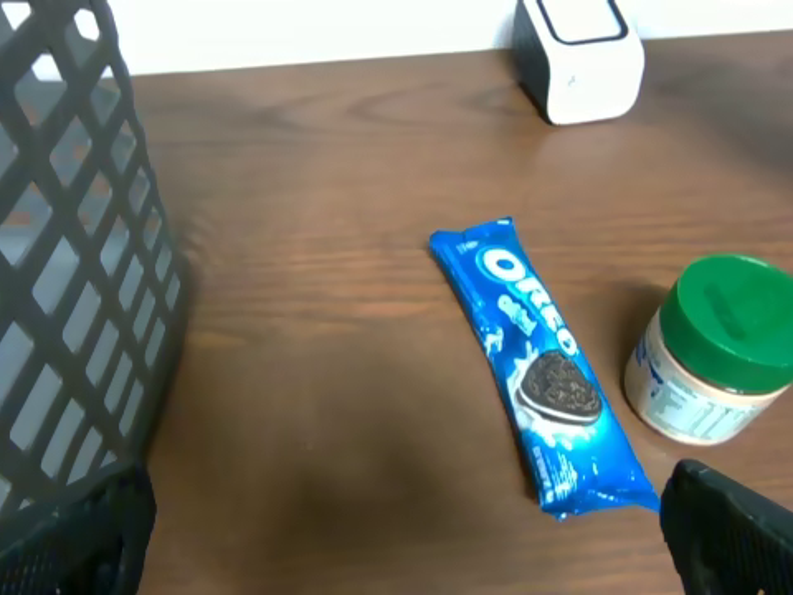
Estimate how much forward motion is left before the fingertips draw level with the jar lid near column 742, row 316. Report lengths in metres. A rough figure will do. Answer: 0.14 m.
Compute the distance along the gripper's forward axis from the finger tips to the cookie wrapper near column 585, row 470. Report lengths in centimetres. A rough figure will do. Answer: 12 cm.
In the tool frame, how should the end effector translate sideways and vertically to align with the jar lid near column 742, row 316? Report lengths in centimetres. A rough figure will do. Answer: Right by 15 cm, then down by 4 cm.
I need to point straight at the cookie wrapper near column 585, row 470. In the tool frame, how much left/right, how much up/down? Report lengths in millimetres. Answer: Right by 87 mm, then down by 114 mm.
